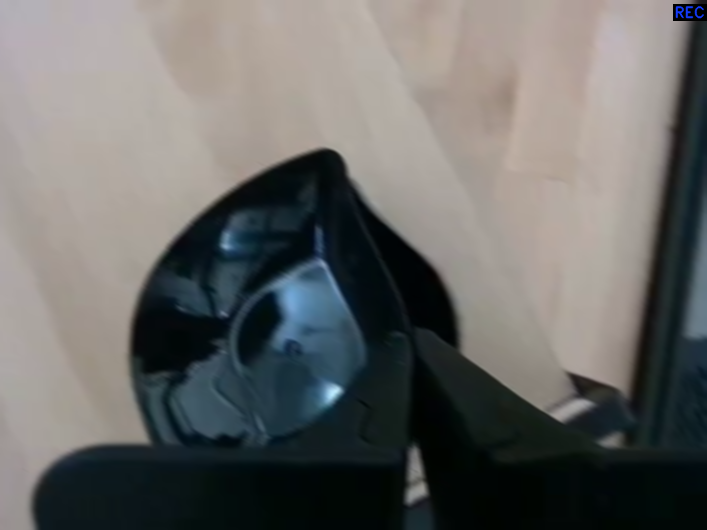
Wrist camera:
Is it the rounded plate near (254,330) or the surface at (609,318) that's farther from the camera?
the surface at (609,318)
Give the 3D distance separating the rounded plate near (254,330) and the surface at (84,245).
roughly 8.8 centimetres
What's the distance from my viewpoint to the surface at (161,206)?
roughly 18.3 centimetres
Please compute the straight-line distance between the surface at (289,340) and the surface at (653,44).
roughly 36.2 centimetres
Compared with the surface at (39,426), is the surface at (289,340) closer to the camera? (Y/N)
Y
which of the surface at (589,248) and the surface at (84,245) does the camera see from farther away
the surface at (589,248)
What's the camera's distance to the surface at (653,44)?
roughly 34.3 centimetres
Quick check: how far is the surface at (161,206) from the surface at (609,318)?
roughly 29.6 centimetres
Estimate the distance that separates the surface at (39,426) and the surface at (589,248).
roughly 39.3 centimetres
